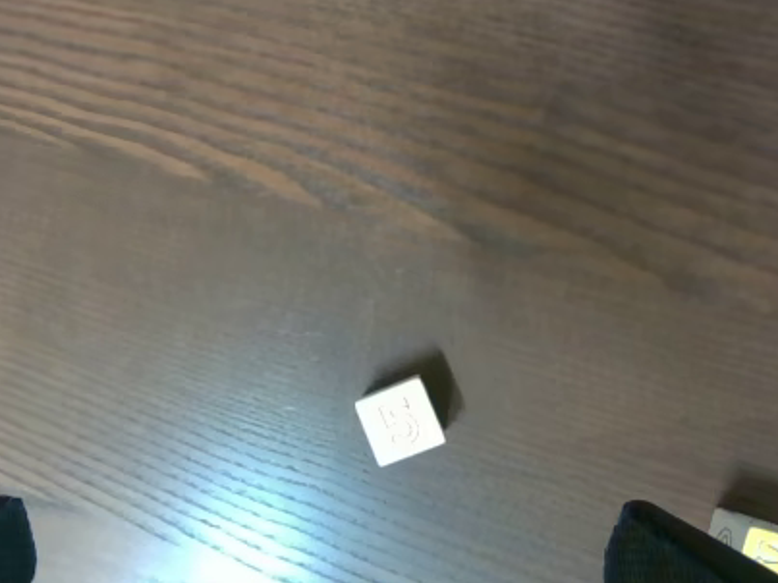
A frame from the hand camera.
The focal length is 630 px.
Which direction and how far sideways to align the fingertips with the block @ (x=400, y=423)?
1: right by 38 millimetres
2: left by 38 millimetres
1: right by 38 millimetres

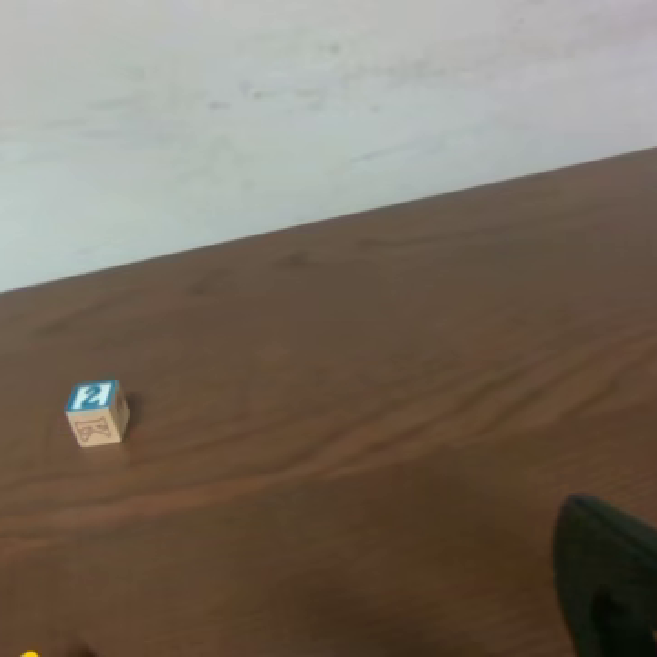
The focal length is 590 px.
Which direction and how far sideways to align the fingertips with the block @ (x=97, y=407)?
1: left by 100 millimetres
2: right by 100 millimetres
1: left by 100 millimetres

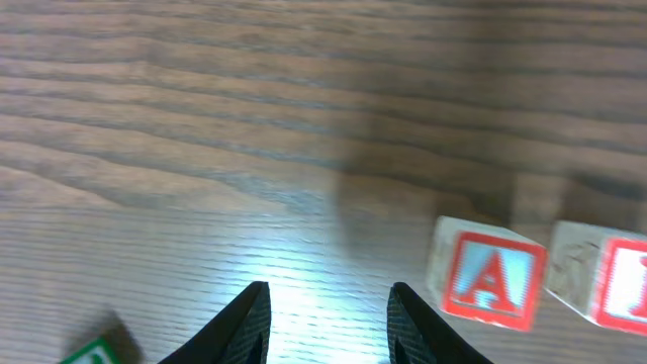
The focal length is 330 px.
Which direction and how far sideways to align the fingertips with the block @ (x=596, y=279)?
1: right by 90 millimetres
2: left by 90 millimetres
1: right by 90 millimetres

